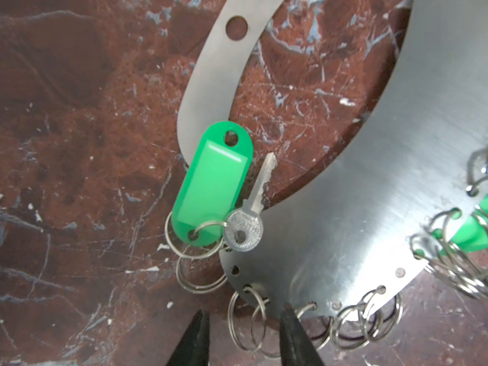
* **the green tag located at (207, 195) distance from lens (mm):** 99
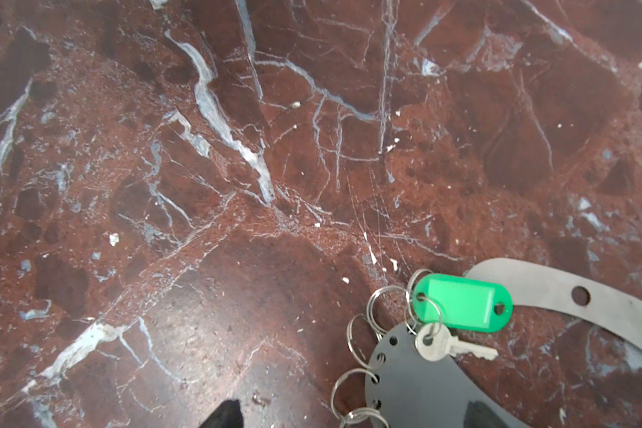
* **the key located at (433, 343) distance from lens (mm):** 140
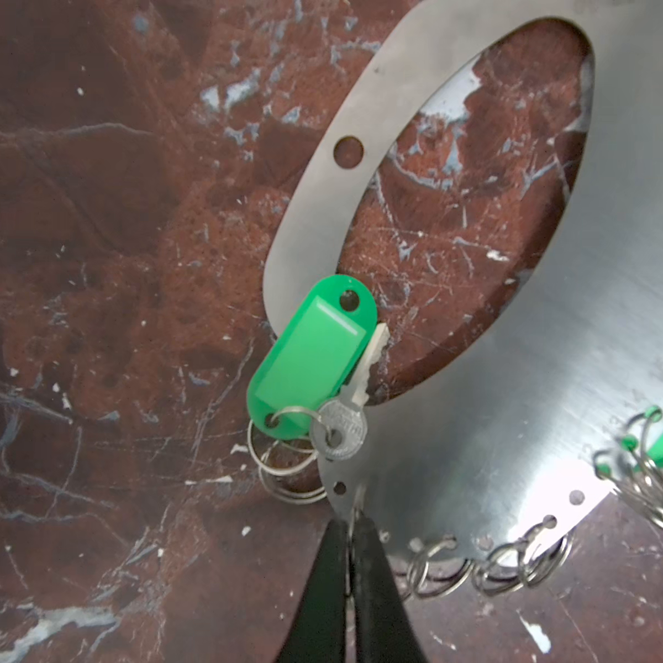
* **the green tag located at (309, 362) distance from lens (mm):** 106
